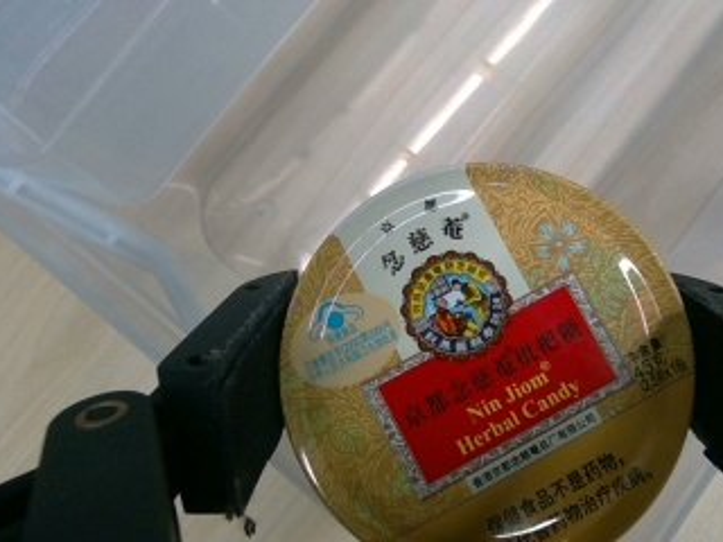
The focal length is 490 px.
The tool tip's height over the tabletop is 9.0 centimetres.
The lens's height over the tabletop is 20.4 centimetres.
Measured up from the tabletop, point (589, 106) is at 0.0 centimetres.
